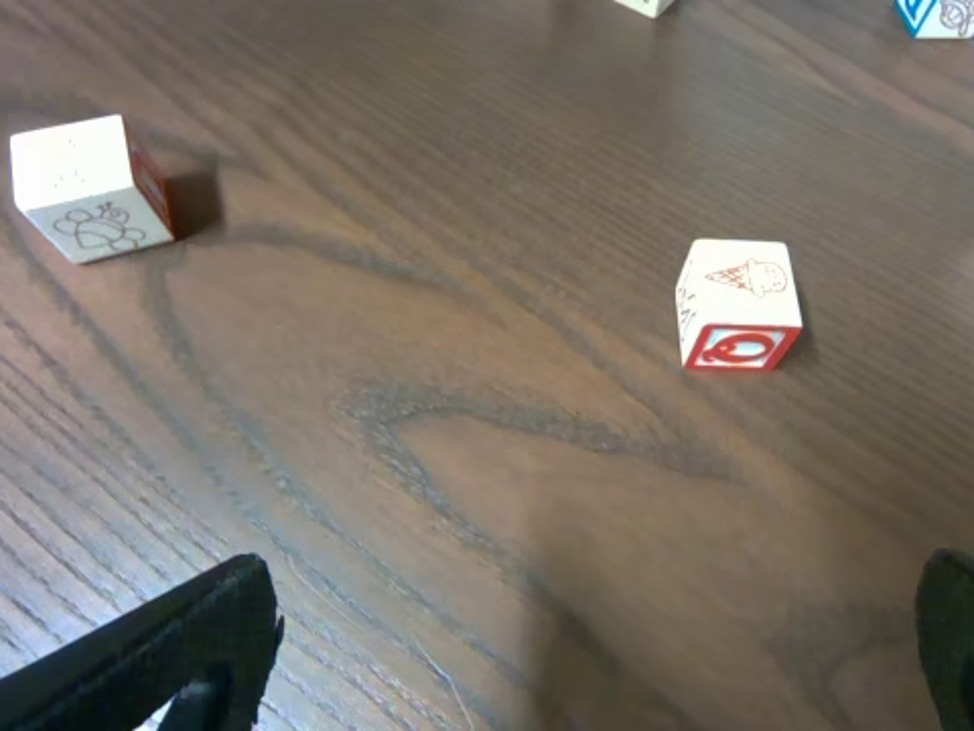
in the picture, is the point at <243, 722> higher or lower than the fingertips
lower

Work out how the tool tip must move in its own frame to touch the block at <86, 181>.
14.7 centimeters left; 4.0 centimeters up; 12.3 centimeters forward

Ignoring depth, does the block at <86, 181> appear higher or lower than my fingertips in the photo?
higher

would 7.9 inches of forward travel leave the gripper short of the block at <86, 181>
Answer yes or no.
no

